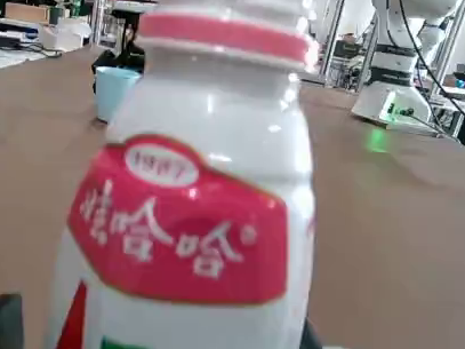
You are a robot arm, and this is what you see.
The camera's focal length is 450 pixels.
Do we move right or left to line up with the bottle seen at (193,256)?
Right
